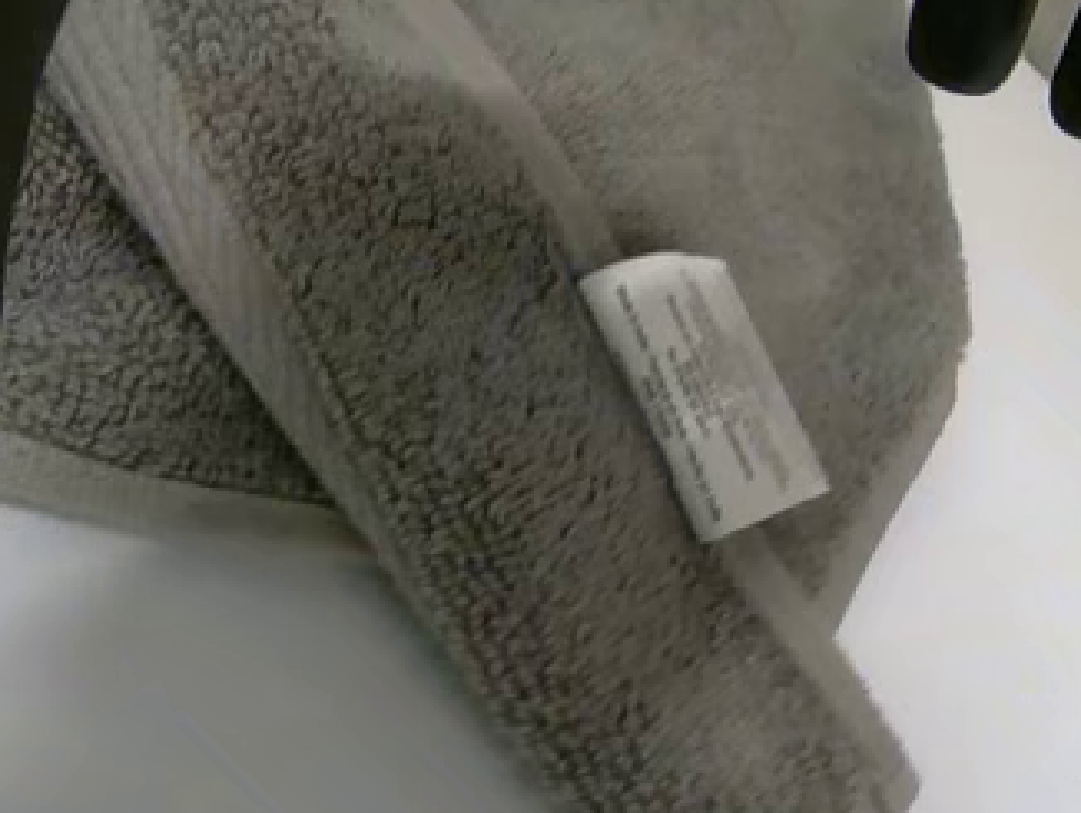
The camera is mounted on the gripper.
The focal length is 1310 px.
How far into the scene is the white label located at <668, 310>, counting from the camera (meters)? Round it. Seen from the camera, the white label located at <668, 310> lies at a depth of 0.21 m.
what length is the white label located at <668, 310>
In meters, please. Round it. At full length, the white label located at <668, 310> measures close to 0.05 m.
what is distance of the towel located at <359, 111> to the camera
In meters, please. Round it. The towel located at <359, 111> sits 0.20 m from the camera.
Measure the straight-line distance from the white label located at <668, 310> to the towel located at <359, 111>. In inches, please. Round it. Measured point to point, the white label located at <668, 310> and the towel located at <359, 111> are 2 in apart.
